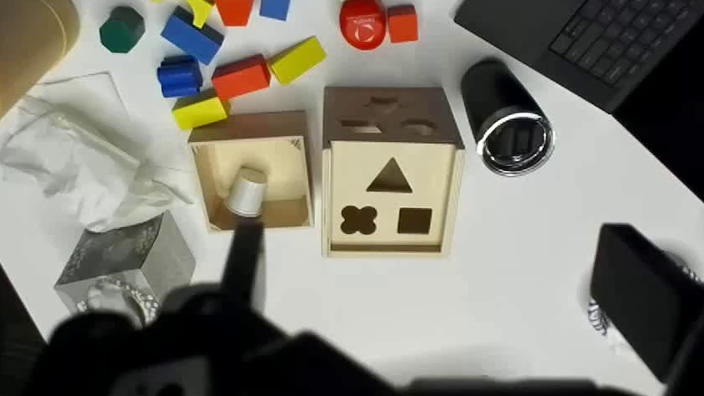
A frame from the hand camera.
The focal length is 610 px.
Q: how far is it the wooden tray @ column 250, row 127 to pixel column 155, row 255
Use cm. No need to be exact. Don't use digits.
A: Nineteen centimetres
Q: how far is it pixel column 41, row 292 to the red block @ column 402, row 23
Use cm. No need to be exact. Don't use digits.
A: Sixty-four centimetres
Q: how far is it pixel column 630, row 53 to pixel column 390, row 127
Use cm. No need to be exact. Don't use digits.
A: Twenty-nine centimetres
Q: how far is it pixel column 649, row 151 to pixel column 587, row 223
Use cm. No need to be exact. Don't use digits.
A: Twelve centimetres
